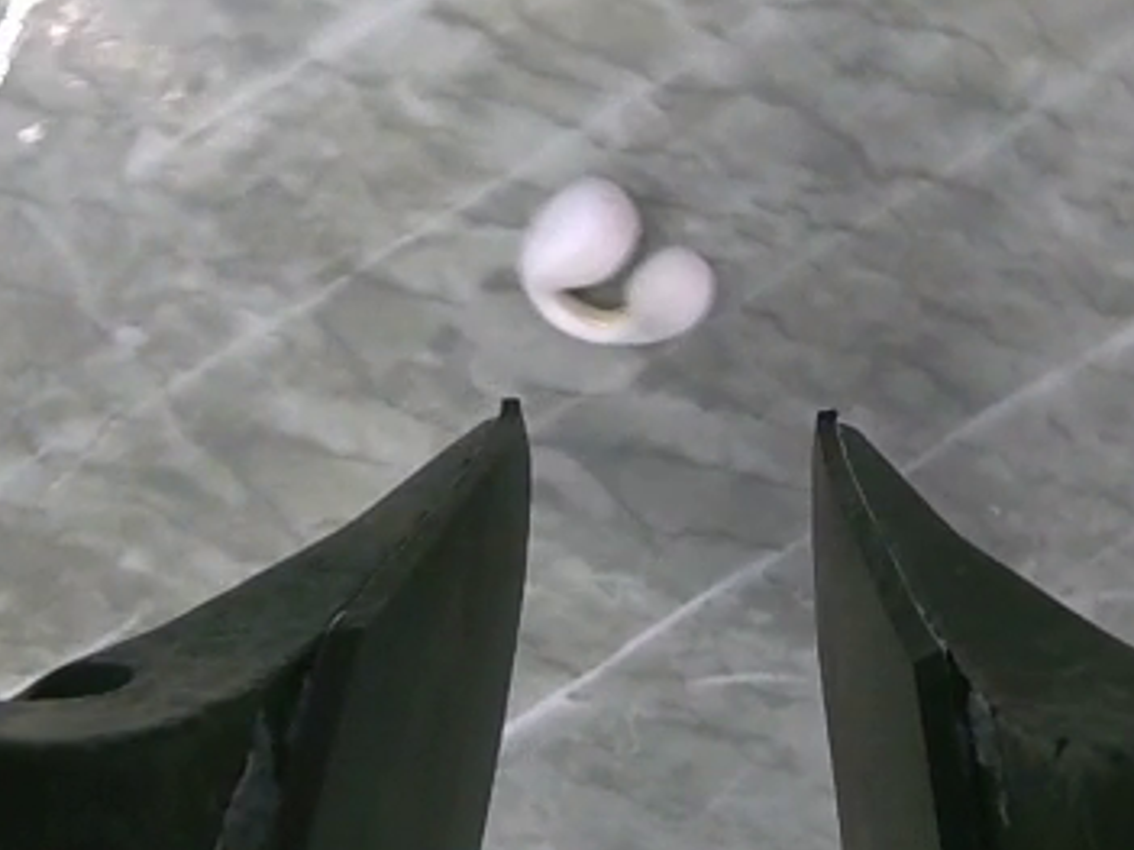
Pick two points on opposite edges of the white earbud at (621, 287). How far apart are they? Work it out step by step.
Real size ≈ 2.8 cm
Edges: (536, 214), (676, 334)
Apparent size = sqrt((676 - 536)^2 + (334 - 214)^2) = 184 px
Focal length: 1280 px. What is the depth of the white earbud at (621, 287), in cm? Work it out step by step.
Distance from the camera = focal length * real size / apparent size = 1280 * 2.8 / 184 = 19.5 cm
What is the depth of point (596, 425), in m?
0.197
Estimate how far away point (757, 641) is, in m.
0.213
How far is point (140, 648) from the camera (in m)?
0.083
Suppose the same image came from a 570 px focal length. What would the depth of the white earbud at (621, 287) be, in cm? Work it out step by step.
Distance from the camera = focal length * real size / apparent size = 570 * 2.8 / 184 = 8.7 cm
